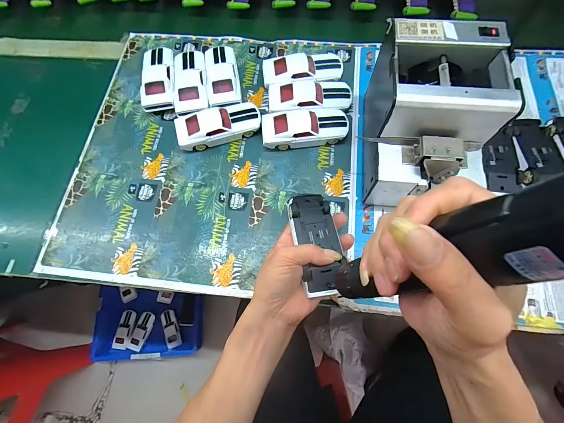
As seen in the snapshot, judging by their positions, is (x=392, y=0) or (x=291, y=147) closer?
(x=291, y=147)

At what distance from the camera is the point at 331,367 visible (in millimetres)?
859

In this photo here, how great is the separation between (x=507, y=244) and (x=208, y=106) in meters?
0.419

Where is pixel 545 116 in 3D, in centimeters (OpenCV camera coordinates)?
(40.9, -14.7, 42.7)

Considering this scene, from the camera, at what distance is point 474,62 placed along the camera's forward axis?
320 mm

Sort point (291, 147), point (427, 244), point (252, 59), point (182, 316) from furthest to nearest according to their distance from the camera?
1. point (182, 316)
2. point (252, 59)
3. point (291, 147)
4. point (427, 244)

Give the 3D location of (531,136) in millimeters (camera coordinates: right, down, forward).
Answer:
(353, -107, 388)

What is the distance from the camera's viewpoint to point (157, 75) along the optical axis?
0.450 m

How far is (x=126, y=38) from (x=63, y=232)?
0.376m

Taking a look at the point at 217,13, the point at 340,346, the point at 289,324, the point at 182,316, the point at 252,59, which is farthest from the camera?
the point at 182,316

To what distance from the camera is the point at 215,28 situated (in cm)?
59.8

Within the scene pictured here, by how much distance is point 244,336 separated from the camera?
295 mm

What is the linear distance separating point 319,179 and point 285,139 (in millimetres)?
78

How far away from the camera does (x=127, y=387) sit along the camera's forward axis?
1025mm

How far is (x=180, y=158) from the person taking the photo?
432 millimetres

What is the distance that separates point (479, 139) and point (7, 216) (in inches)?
26.29

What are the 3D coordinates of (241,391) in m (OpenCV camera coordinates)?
(-0.042, 0.186, 0.285)

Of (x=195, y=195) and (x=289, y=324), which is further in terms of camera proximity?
(x=195, y=195)

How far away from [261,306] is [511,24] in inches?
40.99

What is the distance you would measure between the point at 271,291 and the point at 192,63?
40.0 cm

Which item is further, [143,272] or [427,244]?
[143,272]

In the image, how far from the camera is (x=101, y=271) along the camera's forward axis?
0.379 m

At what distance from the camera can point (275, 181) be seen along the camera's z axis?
0.414m
